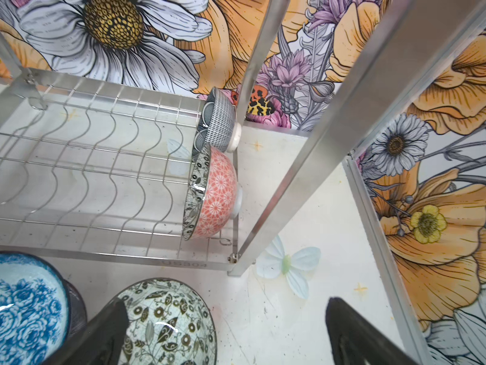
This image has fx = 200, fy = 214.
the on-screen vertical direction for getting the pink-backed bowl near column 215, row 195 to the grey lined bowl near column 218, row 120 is up
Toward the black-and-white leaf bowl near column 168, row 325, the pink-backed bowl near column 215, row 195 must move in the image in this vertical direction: down.
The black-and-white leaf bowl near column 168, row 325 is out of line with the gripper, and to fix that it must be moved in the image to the right.
